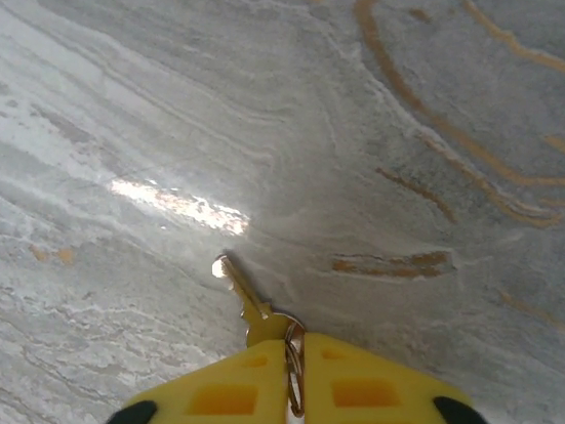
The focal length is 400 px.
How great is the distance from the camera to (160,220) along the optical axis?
0.089m

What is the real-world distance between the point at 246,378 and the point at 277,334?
2.2 centimetres

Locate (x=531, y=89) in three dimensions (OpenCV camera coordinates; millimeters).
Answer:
(41, -20, 65)

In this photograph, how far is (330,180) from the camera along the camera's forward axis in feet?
0.255

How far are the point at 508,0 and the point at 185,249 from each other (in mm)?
77

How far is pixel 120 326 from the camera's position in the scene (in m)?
0.103

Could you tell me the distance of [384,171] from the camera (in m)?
0.075

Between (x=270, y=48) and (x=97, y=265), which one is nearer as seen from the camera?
(x=270, y=48)

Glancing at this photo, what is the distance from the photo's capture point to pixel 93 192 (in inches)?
3.53

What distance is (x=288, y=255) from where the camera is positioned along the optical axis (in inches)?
3.38

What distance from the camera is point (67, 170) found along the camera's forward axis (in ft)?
0.292

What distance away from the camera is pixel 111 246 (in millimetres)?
94

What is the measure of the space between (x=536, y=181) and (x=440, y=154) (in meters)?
0.018

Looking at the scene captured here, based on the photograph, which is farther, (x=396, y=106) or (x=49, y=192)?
(x=49, y=192)

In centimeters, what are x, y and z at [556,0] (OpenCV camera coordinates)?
(4.2, -3.3, 6.0)

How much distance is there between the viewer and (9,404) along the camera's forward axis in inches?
4.91

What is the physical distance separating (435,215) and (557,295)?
2.9 cm

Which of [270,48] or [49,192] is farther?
[49,192]

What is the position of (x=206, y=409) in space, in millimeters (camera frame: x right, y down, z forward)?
(-14, 35, 72)

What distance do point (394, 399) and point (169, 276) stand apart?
0.182 feet
